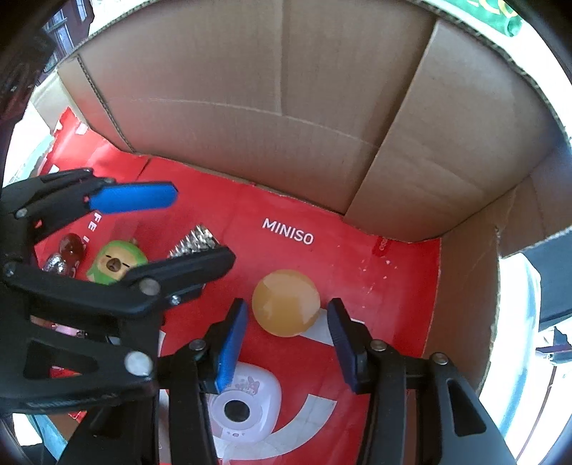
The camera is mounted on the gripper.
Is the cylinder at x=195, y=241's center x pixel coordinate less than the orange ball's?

yes

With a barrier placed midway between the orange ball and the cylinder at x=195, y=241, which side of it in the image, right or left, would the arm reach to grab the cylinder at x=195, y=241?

left

